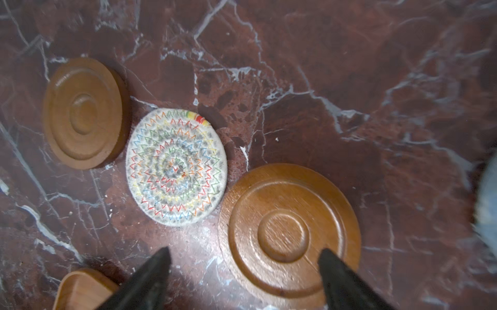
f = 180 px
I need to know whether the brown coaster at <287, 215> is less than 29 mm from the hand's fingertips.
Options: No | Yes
No
